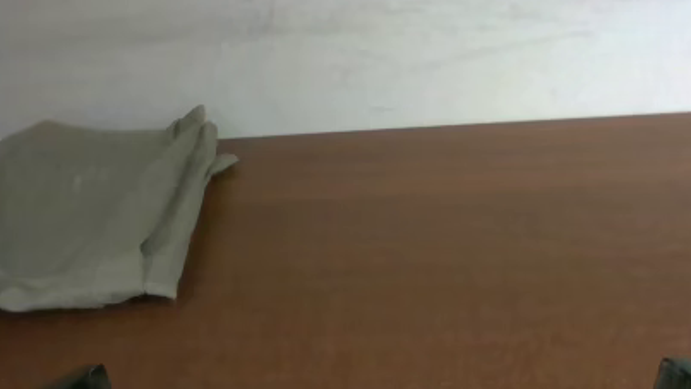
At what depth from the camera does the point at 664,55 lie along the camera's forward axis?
554 mm

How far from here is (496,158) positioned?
54.1 cm

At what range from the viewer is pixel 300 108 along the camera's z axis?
2.091ft

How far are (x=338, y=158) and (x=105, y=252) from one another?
0.246m

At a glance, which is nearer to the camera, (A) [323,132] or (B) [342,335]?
(B) [342,335]

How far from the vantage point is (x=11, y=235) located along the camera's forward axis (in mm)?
474

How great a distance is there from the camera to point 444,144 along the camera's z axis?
582 millimetres

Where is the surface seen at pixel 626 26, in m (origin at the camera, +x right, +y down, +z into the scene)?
(0.287, -0.172, 0.545)

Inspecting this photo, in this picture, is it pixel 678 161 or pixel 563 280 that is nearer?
pixel 563 280

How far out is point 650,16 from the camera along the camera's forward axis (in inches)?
21.17

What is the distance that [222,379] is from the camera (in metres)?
0.341

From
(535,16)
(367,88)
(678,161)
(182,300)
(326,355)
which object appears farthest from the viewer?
(367,88)

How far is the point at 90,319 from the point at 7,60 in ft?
1.302

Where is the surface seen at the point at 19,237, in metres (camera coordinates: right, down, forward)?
(-0.263, 0.035, 0.470)

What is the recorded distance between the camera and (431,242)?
17.10 inches

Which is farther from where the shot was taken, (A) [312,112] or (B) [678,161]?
(A) [312,112]

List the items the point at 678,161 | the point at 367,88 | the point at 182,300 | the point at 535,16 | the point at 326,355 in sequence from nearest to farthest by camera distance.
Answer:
the point at 326,355 → the point at 182,300 → the point at 678,161 → the point at 535,16 → the point at 367,88

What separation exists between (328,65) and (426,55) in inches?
4.18

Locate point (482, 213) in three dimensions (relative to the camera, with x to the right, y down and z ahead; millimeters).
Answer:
(115, 16, 459)

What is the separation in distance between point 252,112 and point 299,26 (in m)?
0.115

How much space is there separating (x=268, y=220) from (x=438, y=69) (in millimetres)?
249

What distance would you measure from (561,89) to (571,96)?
1.5 cm

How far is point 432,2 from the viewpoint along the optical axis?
1.840 ft
